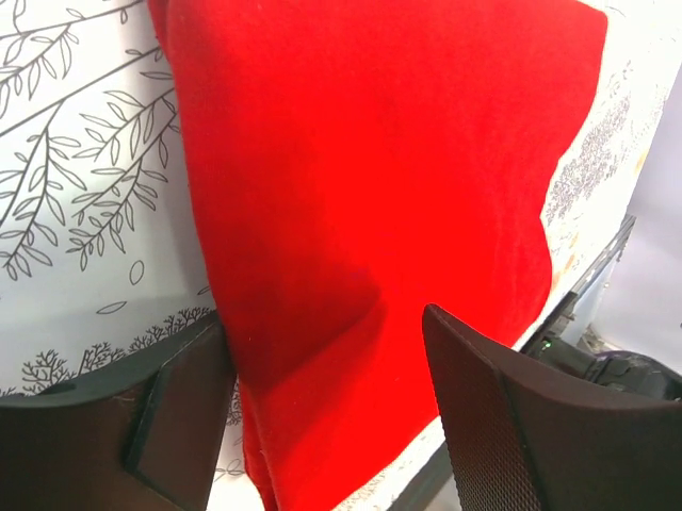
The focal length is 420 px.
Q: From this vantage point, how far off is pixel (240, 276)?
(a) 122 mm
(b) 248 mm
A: (a)
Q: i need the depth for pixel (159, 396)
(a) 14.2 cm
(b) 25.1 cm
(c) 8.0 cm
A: (c)
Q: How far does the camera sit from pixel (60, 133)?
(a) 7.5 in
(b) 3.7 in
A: (b)
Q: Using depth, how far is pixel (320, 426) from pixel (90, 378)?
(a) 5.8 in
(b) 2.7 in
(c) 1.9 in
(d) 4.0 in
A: (d)
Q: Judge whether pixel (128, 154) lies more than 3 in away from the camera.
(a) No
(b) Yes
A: (b)
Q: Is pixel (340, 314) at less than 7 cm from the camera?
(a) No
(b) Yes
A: (a)
